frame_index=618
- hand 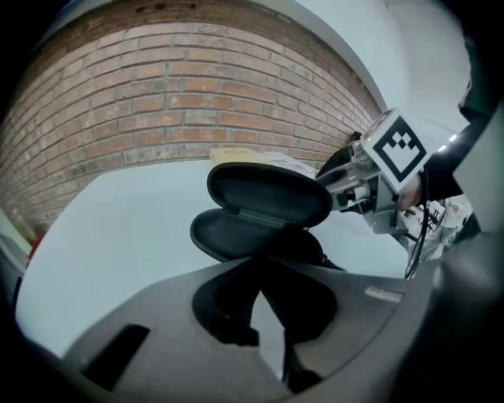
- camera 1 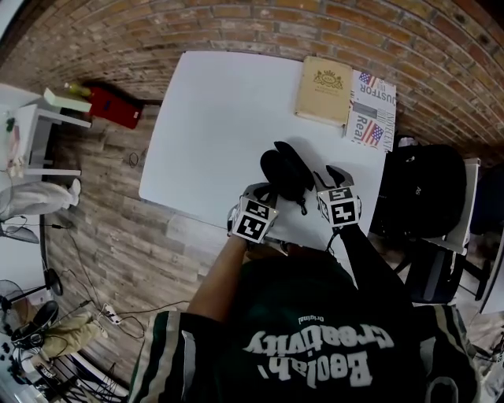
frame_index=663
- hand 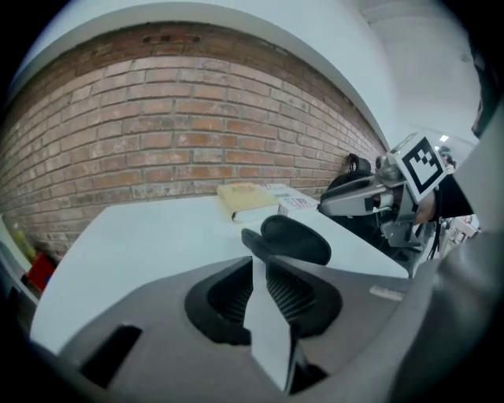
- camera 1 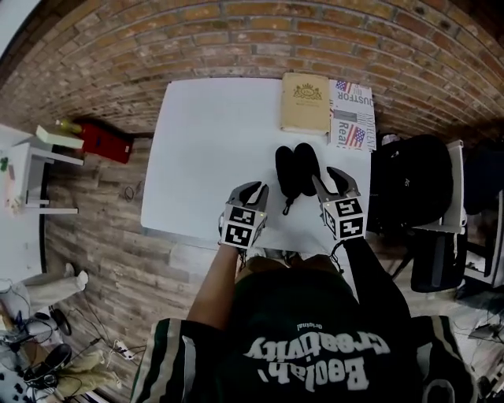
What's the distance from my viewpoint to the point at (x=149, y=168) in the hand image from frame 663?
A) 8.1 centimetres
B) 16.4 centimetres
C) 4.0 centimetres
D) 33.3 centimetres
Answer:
D) 33.3 centimetres
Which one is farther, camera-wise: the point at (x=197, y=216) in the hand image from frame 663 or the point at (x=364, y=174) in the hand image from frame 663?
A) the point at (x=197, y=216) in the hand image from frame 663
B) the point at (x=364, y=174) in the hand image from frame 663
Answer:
B) the point at (x=364, y=174) in the hand image from frame 663
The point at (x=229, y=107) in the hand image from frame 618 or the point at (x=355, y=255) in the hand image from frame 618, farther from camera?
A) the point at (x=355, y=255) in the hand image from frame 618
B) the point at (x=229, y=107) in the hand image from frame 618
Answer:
B) the point at (x=229, y=107) in the hand image from frame 618
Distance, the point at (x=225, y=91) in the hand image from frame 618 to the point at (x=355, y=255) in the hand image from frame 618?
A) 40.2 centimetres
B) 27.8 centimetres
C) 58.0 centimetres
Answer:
C) 58.0 centimetres
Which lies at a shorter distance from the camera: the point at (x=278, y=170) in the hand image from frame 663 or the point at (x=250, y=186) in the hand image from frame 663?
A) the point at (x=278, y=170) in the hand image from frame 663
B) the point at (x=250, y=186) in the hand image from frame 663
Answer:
B) the point at (x=250, y=186) in the hand image from frame 663
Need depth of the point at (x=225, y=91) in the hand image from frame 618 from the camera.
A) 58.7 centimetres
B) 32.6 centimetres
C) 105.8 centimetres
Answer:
B) 32.6 centimetres
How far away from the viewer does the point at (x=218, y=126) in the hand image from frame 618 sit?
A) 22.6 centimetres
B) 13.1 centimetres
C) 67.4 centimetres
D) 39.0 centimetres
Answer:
D) 39.0 centimetres
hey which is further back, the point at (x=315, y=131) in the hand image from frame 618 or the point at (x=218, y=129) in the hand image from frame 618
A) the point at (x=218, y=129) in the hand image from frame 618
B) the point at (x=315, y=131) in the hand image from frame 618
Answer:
B) the point at (x=315, y=131) in the hand image from frame 618
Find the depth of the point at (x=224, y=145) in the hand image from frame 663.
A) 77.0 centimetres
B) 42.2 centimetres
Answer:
B) 42.2 centimetres
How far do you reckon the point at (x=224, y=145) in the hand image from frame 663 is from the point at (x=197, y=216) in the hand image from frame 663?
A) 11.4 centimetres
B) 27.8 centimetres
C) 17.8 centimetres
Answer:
B) 27.8 centimetres
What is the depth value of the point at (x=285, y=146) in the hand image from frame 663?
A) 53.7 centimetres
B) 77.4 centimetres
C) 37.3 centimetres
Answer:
A) 53.7 centimetres
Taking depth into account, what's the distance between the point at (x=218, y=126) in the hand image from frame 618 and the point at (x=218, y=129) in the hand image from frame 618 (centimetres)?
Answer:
1.2 centimetres
